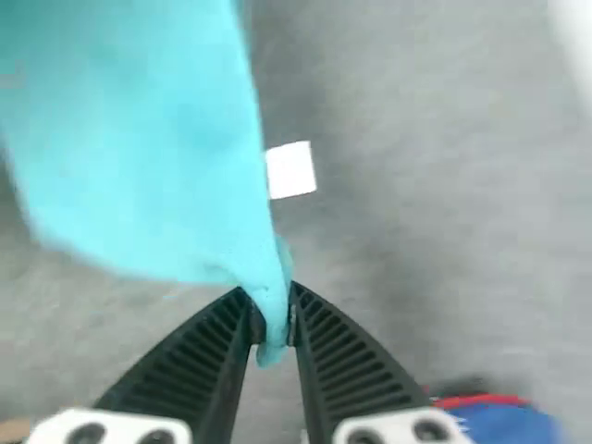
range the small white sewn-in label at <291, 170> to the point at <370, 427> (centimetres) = 25.2
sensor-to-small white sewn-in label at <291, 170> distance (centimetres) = 31.5
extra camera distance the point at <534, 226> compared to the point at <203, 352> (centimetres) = 29.0
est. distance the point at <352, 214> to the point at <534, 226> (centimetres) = 18.3
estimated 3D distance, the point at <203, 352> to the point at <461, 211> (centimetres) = 31.4
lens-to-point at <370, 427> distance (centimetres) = 7.4
